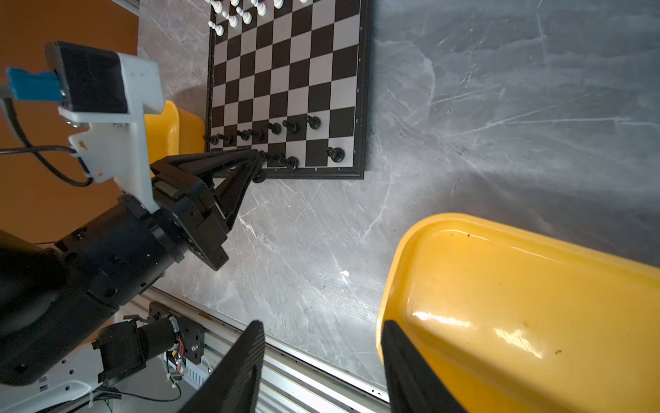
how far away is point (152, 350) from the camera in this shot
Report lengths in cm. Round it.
The camera is 45 centimeters from point (152, 350).

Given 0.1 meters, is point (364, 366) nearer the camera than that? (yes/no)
No.

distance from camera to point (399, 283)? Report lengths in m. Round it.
0.25 meters.

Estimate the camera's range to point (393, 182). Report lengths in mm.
I'd say 288 millimeters.

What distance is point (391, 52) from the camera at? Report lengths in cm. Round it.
It's roughly 29 centimeters from the lens.

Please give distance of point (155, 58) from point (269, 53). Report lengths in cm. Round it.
41 centimeters or so.

